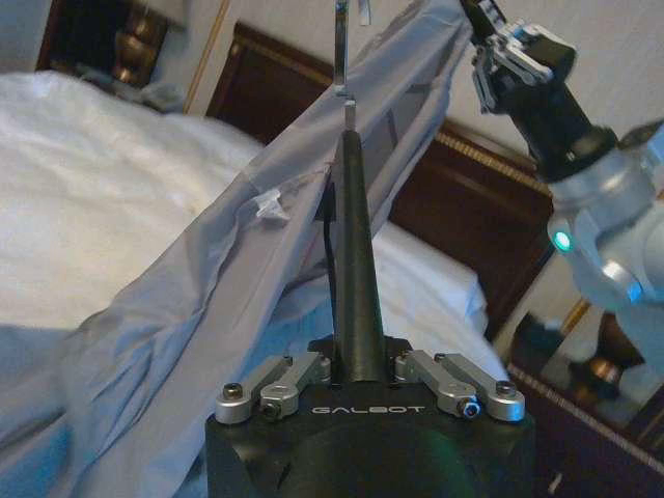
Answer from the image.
Less than 3 meters from the camera: is that where point (358, 30) is? Reply YES or NO.
Answer:
YES
What is the direct line distance between point (560, 287) and point (33, 25)?
Answer:
Looks like 3.79 meters.
What's the distance between point (23, 154) and point (196, 208)?
Answer:
Roughly 0.37 meters in a straight line.
Can you measure point (204, 31) to point (358, 30)?
Answer:
Looks like 0.98 meters.
Would you say point (23, 154) sits under 0.5 meters away from the camera? Reply YES or NO.
Answer:
NO
What's the distance to point (33, 25) from the camera position?
Answer:
That's 2.92 meters.
Which is closest to the camera between point (196, 208) and point (261, 47)?
Answer:
I'd say point (196, 208).
Estimate the distance from the camera to point (560, 287).
Answer:
Point (560, 287) sits about 1.68 meters away.
